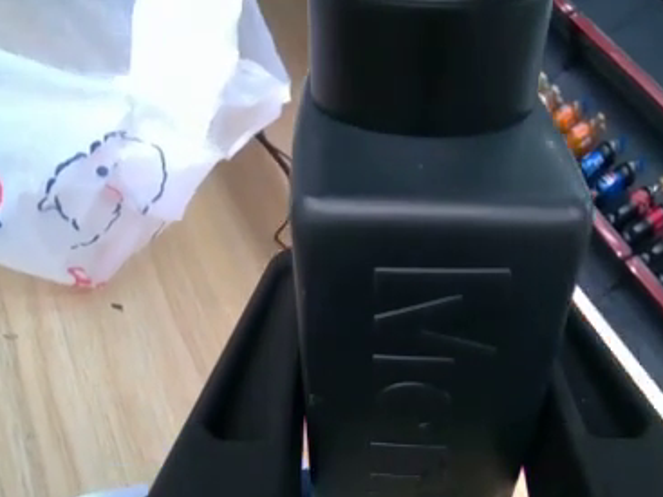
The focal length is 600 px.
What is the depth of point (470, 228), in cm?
6.3
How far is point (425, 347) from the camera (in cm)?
7.3
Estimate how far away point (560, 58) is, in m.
1.98
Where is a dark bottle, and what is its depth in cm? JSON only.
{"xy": [443, 210], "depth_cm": 6.2}
